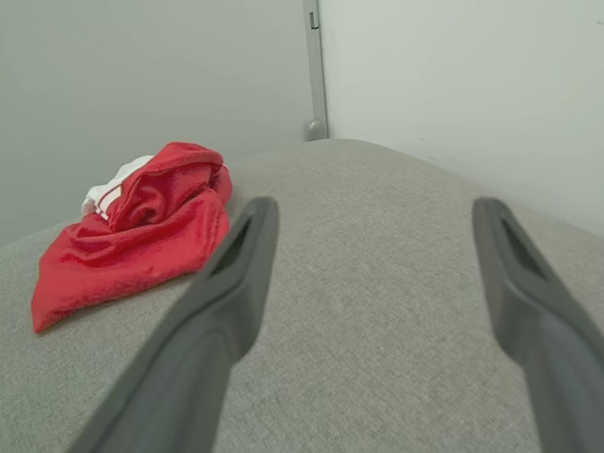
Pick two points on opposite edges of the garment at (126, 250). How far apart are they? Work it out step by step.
True size ≈ 19.6 cm
Edge pixels: (33, 322), (227, 173)
Size in the image = √((227 - 33)² + (322 - 173)²) = 245 px
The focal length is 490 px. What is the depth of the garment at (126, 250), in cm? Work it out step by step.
Depth = focal length · true size / size in the image = 490 · 19.6 / 245 = 39.2 cm
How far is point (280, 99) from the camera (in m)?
0.965
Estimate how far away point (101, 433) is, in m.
0.059
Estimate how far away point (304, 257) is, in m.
0.407
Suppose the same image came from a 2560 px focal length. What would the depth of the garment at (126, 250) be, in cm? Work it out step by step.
Depth = focal length · true size / size in the image = 2560 · 19.6 / 245 = 204.8 cm
